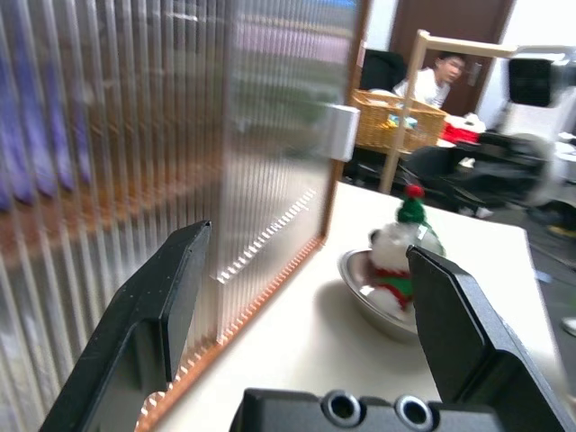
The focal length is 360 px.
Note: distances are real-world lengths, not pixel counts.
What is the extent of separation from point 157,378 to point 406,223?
1.011 ft

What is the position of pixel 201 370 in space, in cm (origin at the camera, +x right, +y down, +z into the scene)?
(-6.9, 12.1, 27.8)

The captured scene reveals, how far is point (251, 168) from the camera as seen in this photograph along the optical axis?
250mm

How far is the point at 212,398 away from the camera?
26.3cm

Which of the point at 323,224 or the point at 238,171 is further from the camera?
the point at 323,224

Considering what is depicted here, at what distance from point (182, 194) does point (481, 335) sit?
6.47 inches

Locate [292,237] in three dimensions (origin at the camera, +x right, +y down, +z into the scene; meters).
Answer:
(0.005, 0.021, 0.385)

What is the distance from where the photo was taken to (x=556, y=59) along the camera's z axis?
0.24m

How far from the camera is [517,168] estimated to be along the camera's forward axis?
0.26m

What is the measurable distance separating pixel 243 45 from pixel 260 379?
9.54 inches

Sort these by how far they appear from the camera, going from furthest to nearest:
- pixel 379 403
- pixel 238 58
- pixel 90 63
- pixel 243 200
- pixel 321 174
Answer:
1. pixel 321 174
2. pixel 243 200
3. pixel 238 58
4. pixel 90 63
5. pixel 379 403

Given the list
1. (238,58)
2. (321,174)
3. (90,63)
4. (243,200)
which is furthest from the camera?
(321,174)

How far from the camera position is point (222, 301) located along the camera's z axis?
0.929ft

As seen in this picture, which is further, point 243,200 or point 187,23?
point 243,200

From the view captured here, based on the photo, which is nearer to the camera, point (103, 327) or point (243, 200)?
point (103, 327)

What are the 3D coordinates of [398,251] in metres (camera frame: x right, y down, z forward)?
(0.106, 0.033, 0.341)

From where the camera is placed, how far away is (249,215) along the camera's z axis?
27.4 cm

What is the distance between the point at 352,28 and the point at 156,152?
0.866 feet

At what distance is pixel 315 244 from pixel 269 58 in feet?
0.89

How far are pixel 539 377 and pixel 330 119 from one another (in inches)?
13.29

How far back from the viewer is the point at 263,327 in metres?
0.34

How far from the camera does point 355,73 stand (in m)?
0.38

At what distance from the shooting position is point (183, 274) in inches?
3.06
